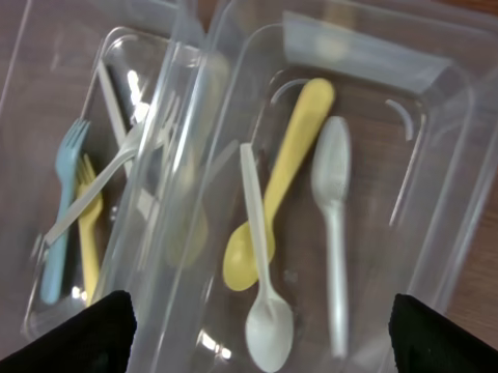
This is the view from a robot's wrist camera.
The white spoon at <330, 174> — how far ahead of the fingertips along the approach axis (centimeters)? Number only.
14.2

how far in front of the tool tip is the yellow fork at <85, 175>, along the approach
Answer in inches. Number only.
6.9

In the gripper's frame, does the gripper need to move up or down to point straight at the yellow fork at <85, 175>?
down

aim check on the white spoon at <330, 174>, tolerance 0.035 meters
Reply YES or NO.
NO

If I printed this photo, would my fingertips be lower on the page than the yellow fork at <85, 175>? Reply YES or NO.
YES

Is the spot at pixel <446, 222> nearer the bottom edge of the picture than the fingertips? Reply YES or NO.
NO

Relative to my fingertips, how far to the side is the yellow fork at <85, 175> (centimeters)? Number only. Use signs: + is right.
-14.3

